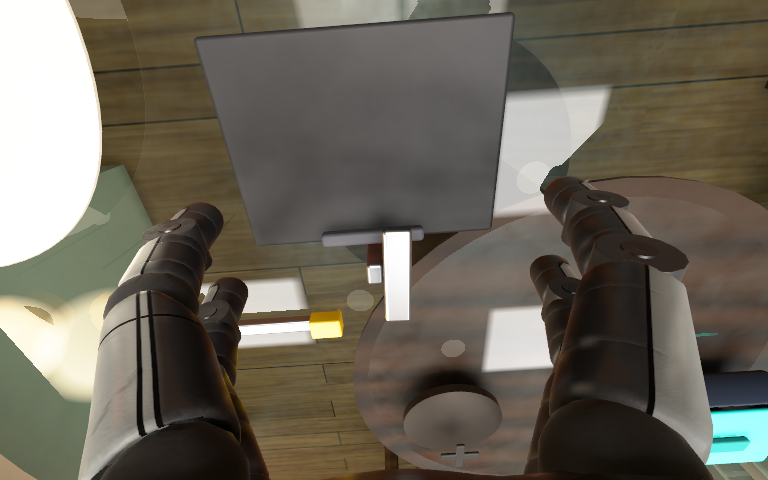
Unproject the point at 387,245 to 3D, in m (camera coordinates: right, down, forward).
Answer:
(0.002, 0.002, 0.135)

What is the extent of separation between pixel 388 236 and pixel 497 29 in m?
0.088

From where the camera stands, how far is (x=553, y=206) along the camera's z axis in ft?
0.382

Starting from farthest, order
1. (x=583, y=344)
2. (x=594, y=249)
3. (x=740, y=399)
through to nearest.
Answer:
(x=740, y=399) > (x=594, y=249) > (x=583, y=344)

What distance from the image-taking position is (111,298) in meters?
0.072

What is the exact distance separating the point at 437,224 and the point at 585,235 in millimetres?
74

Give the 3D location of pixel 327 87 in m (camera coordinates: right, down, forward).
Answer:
(-0.022, -0.060, 0.123)

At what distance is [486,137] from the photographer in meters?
0.134

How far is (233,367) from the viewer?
0.346 ft

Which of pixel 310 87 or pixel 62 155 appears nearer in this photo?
pixel 310 87

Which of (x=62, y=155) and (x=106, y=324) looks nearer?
(x=106, y=324)

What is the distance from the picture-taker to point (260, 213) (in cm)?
14.9

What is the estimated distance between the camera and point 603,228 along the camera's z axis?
0.275 feet

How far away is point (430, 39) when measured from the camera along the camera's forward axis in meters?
0.117

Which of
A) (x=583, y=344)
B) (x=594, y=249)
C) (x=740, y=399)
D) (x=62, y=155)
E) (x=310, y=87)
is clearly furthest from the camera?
(x=740, y=399)

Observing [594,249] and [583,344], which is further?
[594,249]

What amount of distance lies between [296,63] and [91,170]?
0.492 ft

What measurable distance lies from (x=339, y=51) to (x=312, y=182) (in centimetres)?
5.4

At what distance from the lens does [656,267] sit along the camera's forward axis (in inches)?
2.60

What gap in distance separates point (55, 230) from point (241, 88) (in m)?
0.177

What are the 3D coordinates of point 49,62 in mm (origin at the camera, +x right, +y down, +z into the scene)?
(-166, -88, 154)

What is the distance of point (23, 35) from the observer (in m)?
0.149

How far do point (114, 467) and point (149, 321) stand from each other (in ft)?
0.092
